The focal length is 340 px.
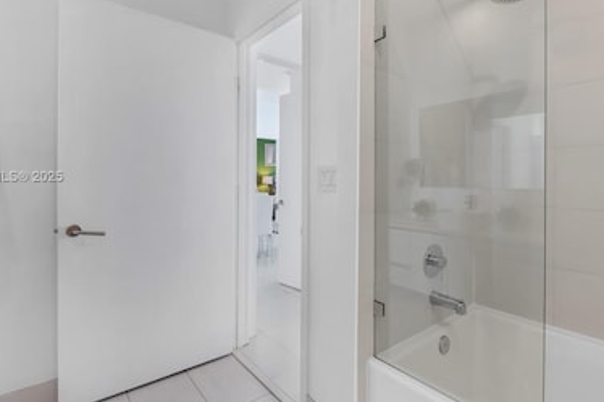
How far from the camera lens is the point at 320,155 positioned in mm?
1505

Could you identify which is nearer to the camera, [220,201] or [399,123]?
[399,123]

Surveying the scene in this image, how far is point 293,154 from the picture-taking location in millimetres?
3615

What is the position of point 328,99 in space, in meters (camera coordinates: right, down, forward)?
(0.14, -0.45, 1.43)

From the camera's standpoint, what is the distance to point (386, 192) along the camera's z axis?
51.6 inches

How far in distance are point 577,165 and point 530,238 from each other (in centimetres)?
45

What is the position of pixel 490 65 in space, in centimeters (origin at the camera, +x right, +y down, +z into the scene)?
(75, -54, 114)

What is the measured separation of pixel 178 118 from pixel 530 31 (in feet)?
6.07

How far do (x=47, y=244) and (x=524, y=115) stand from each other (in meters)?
2.27

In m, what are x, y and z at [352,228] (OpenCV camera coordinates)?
(0.22, 0.10, 1.27)

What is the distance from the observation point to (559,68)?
1240 millimetres

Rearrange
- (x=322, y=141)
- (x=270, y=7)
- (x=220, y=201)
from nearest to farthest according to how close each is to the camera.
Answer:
(x=322, y=141), (x=270, y=7), (x=220, y=201)

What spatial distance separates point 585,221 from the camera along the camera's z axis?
1.21 m

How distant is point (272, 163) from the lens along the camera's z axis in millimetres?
5813

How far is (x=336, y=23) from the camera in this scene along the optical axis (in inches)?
51.5

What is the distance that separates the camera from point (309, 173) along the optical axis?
5.27ft

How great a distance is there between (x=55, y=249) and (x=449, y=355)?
1.95 meters

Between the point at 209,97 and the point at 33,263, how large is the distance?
1191mm

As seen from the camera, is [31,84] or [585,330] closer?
[585,330]

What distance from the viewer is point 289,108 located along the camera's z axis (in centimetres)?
360

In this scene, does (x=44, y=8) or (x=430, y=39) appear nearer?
(x=430, y=39)

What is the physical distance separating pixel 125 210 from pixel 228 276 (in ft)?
2.33

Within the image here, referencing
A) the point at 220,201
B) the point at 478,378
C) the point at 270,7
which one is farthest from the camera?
the point at 220,201
